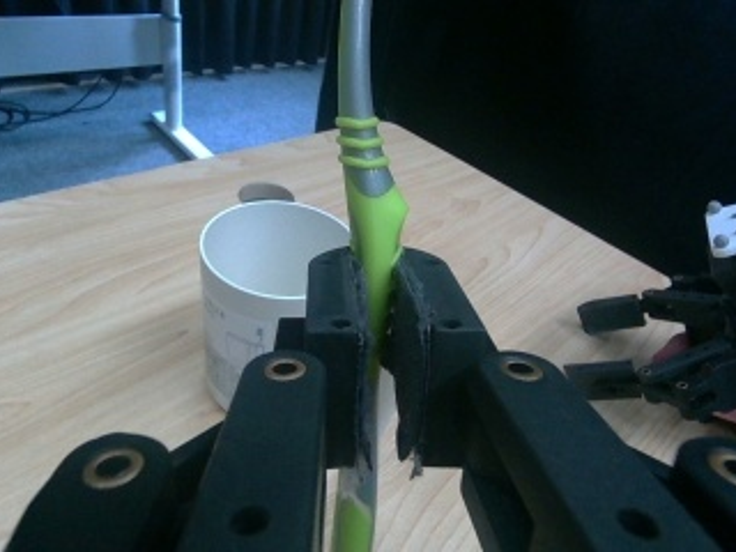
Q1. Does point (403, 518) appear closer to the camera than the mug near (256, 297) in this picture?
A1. no

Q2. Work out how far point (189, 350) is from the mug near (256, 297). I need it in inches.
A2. roughly 4.5 inches

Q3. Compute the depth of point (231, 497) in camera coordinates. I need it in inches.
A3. roughly 2.0 inches

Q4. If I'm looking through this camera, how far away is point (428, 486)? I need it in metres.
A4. roughly 0.262 metres

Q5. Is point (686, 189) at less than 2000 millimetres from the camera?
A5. yes

